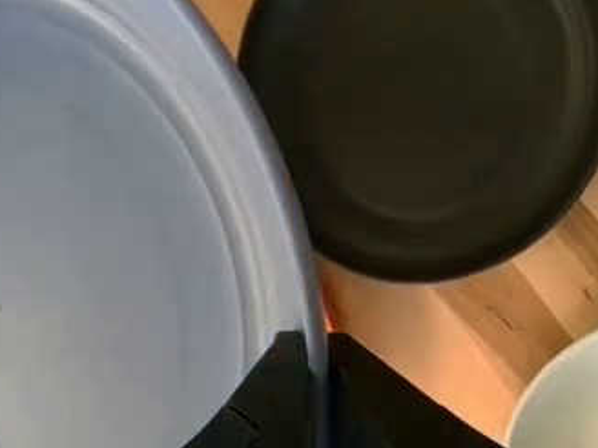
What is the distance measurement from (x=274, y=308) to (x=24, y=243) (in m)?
0.074

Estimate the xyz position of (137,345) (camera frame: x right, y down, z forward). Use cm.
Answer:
(-3.9, 2.9, 13.9)

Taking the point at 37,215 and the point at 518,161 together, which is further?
the point at 518,161

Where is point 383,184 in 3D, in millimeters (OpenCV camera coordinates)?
(47, -21, 333)

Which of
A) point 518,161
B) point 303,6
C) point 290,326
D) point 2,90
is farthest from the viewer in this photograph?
point 303,6

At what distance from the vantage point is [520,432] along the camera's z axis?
297 mm

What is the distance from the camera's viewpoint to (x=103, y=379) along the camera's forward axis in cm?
14.5

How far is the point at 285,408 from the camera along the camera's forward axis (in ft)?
0.236

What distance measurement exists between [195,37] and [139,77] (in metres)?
0.029

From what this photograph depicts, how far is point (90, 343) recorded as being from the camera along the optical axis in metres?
0.144

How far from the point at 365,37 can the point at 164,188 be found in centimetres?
23.3

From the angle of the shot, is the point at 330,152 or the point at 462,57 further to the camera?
the point at 330,152

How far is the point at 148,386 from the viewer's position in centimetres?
13.9

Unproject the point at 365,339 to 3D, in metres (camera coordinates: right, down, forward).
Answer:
(0.041, 0.072, 0.364)

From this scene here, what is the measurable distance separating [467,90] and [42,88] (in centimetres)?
22.6

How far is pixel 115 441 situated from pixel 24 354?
0.114ft

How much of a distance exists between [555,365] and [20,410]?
0.769ft

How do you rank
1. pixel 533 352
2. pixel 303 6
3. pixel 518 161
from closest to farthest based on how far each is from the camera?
pixel 518 161, pixel 533 352, pixel 303 6

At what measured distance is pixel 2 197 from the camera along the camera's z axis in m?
0.146

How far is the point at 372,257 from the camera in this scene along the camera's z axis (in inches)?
12.94

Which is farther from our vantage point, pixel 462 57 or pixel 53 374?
pixel 462 57

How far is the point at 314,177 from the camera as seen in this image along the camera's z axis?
1.165ft

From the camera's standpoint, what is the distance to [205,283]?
0.125 m
